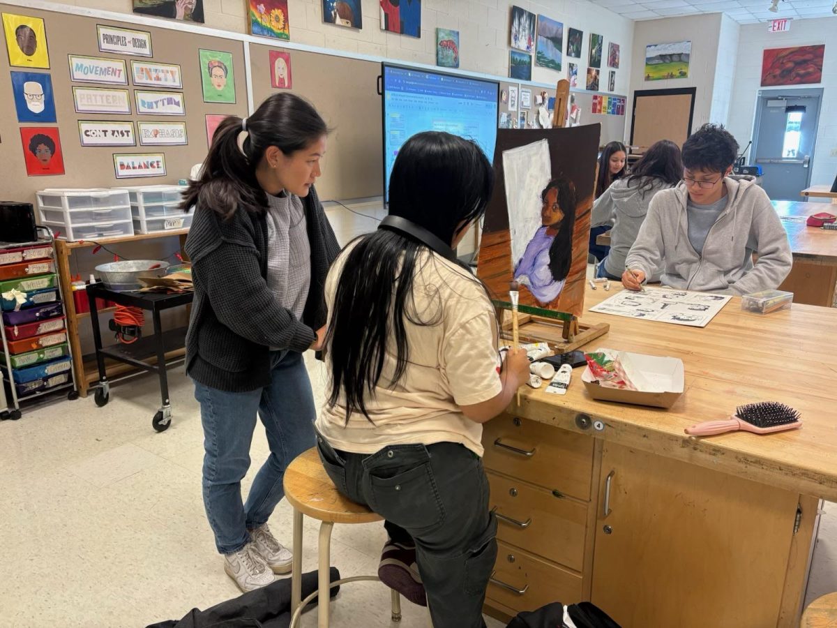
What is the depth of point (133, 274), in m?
3.008
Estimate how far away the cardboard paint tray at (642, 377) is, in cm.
130.3
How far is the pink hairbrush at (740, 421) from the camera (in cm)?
115.0
